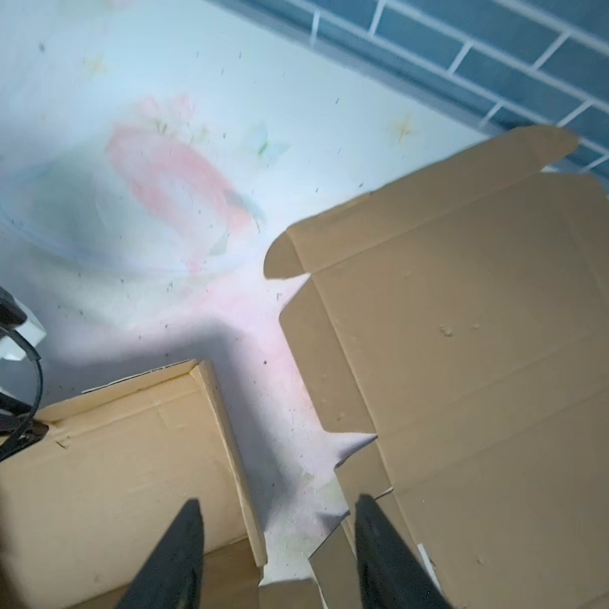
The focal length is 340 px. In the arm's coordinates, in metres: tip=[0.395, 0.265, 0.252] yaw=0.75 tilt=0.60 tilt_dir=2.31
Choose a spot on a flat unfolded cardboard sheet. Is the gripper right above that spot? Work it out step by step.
Flat unfolded cardboard sheet: pixel (490, 369)
Going straight down, the gripper lands at: (267, 408)
Offset right in the image ≈ 0.220 m
Offset up in the image ≈ 0.034 m
Image right, in the arm's axes = (cos(yaw), sin(yaw)) = (cos(0.75), sin(0.75)) = (0.732, 0.682)
Image up, in the arm's axes = (-sin(yaw), cos(yaw)) = (-0.682, 0.732)
Move = offset right * image right + offset up * image up = 0.220 * (0.732, 0.682) + 0.034 * (-0.682, 0.732) = (0.138, 0.175) m
Goal = tip + move = (0.395, 0.265) + (0.138, 0.175) = (0.533, 0.440) m
Distance to move = sqrt(0.138^2 + 0.175^2) = 0.223 m
Lined up (within 0.02 m)? 0.223 >= 0.02, so no
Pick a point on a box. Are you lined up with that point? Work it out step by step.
Box: pixel (104, 475)
Going straight down, the gripper lands at: (267, 408)
Offset right in the image ≈ -0.152 m
Offset up in the image ≈ -0.056 m
Image right, in the arm's axes = (cos(yaw), sin(yaw)) = (cos(0.75), sin(0.75)) = (0.732, 0.682)
Image up, in the arm's axes = (-sin(yaw), cos(yaw)) = (-0.682, 0.732)
Move = offset right * image right + offset up * image up = -0.152 * (0.732, 0.682) + (-0.056) * (-0.682, 0.732) = (-0.073, -0.145) m
Goal = tip + move = (0.395, 0.265) + (-0.073, -0.145) = (0.322, 0.120) m
Distance to move = sqrt((-0.073)^2 + (-0.145)^2) = 0.162 m
Lined up (within 0.02 m)? 0.162 >= 0.02, so no
